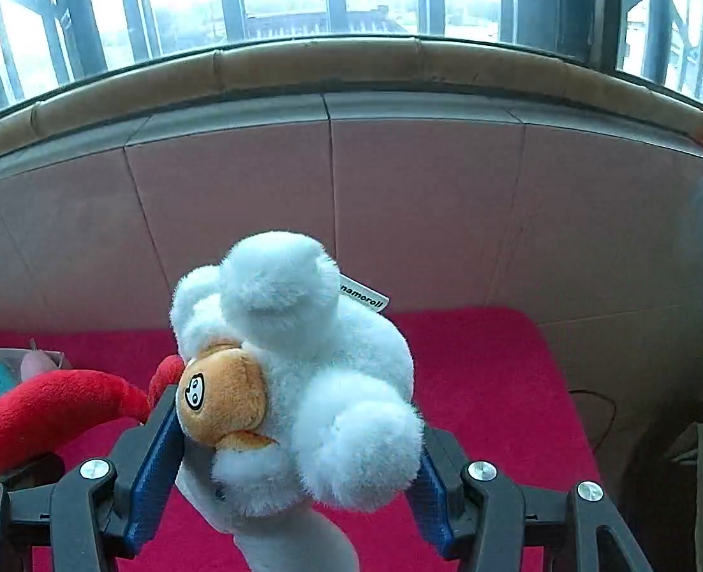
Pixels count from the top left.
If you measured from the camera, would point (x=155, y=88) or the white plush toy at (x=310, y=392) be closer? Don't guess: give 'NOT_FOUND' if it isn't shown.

The white plush toy at (x=310, y=392)

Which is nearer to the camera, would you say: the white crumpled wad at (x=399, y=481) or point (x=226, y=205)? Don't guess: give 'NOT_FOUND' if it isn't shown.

NOT_FOUND

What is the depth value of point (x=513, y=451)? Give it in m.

0.352m

